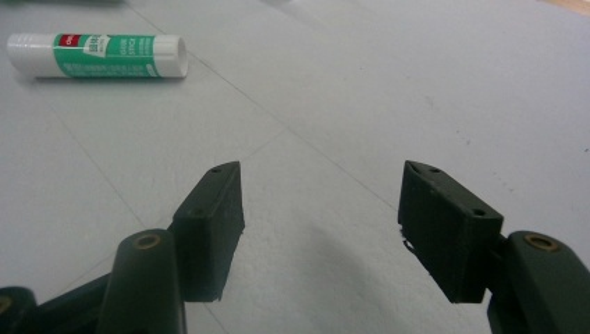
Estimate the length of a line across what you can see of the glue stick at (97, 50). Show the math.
Real span ~ 2.4 cm
Edge pixels: (97, 35), (97, 77)
Span in the image = 77 - 35 = 42 px
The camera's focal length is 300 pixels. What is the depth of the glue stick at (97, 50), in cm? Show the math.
Depth = focal length * real span / span in the image = 300 * 2.4 / 42 = 17.1 cm
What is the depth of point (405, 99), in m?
0.199
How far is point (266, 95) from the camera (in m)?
0.194
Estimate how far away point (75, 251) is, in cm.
13.0
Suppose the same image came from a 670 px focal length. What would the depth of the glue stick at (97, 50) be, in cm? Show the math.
Depth = focal length * real span / span in the image = 670 * 2.4 / 42 = 38.3 cm
